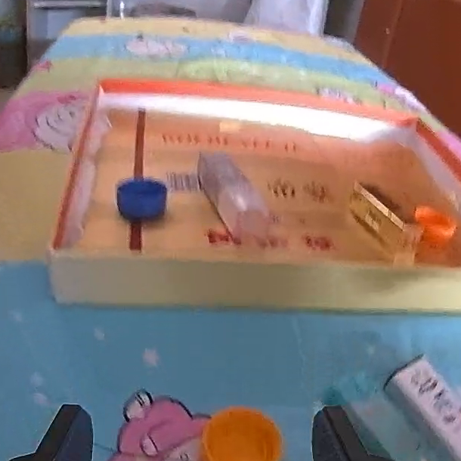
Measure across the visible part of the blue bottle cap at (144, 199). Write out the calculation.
True size ≈ 2.8 cm
Edge pixels: (116, 199), (166, 199)
Size in the image = 166 − 116 = 50 px
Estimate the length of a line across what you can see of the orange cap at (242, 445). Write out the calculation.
True size ≈ 3.1 cm
Edge pixels: (201, 445), (282, 445)
Size in the image = 282 − 201 = 81 px
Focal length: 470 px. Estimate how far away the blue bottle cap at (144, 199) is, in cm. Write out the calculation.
Distance from the camera = focal length × true size ÷ size in the image = 470 × 2.8 ÷ 50 = 26.3 cm
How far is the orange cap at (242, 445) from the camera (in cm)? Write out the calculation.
Distance from the camera = focal length × true size ÷ size in the image = 470 × 3.1 ÷ 81 = 18.0 cm
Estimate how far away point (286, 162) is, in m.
0.344
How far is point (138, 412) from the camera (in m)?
0.183
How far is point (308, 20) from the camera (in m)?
1.429
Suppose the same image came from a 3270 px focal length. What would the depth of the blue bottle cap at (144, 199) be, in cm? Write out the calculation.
Distance from the camera = focal length × true size ÷ size in the image = 3270 × 2.8 ÷ 50 = 183.1 cm
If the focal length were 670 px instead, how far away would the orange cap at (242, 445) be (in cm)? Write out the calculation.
Distance from the camera = focal length × true size ÷ size in the image = 670 × 3.1 ÷ 81 = 25.6 cm
